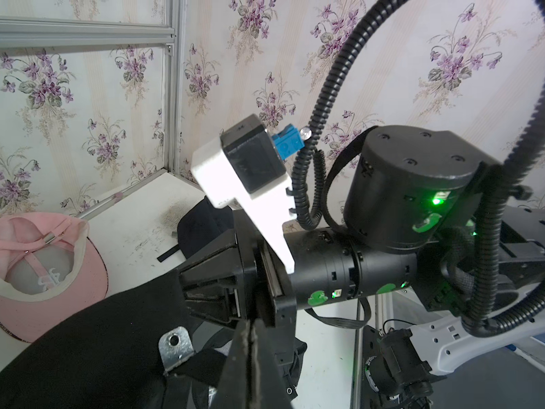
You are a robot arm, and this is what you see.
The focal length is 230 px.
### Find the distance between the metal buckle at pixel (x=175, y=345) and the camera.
Roughly 149 millimeters.

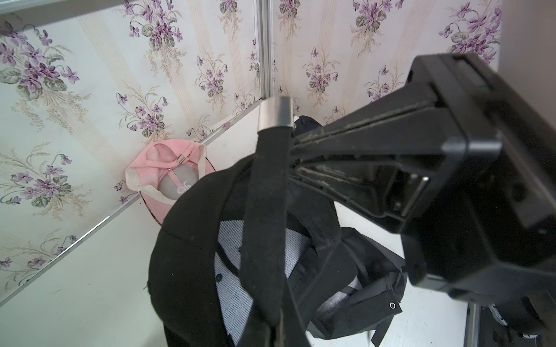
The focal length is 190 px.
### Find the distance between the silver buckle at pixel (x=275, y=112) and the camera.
Roughly 98 millimeters.

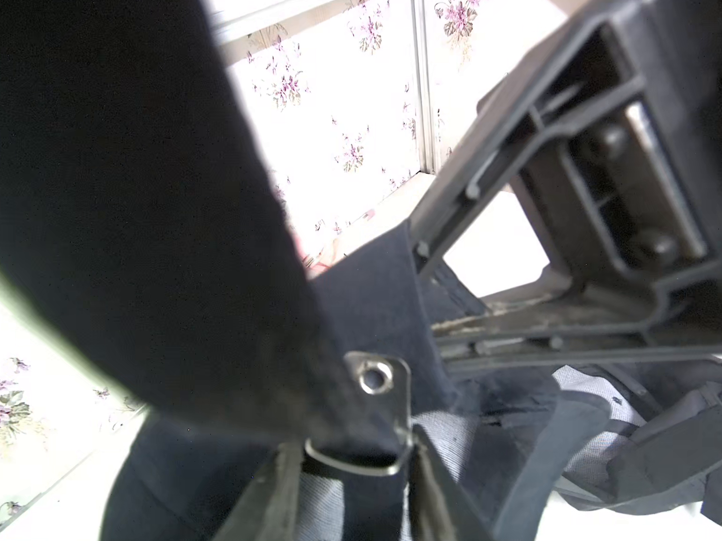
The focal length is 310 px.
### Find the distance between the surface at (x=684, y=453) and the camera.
Roughly 270 millimeters.

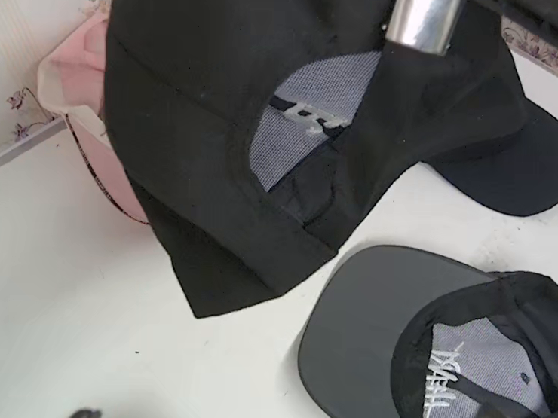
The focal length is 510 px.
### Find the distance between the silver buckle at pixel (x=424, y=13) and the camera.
Roughly 136 millimeters.

